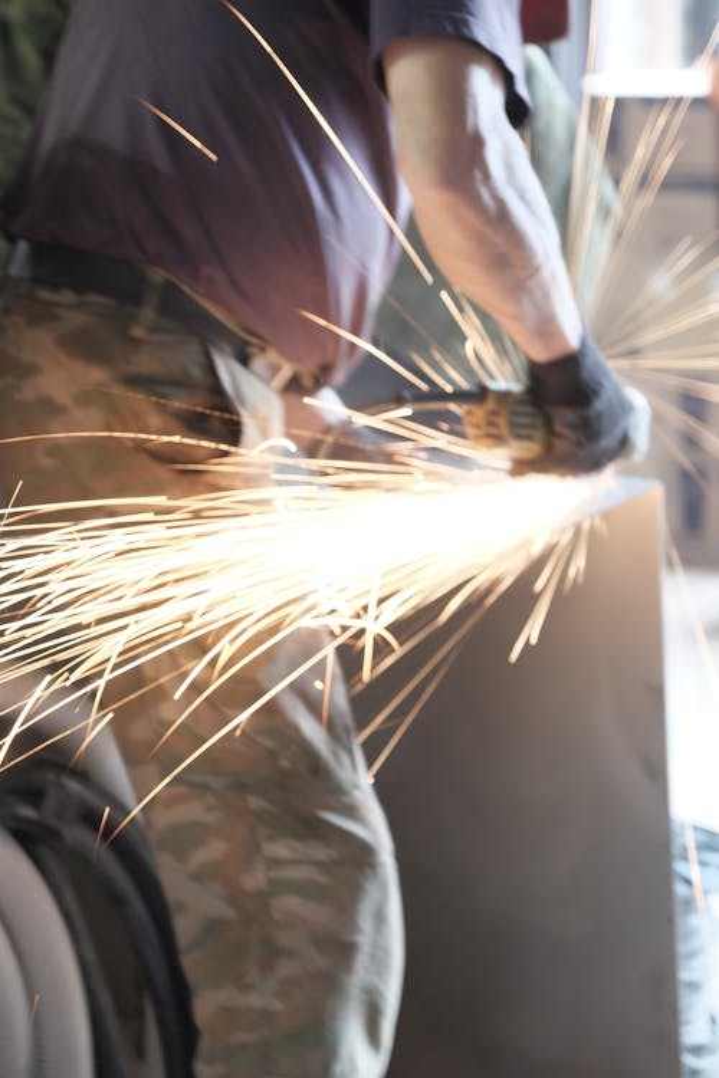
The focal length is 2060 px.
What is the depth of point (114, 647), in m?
1.73
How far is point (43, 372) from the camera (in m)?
1.71
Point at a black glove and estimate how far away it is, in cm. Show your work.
Pixel: (583, 411)
Edge pixels: (584, 334), (585, 470)
Span in the image = sqrt((585 - 584)^2 + (470 - 334)^2) = 136 px
Actual span ≈ 12.0 cm
Distance from the camera = focal length * actual span / span in the image = 2060 * 12.0 / 136 = 181.8 cm
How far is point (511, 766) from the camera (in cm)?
201.2
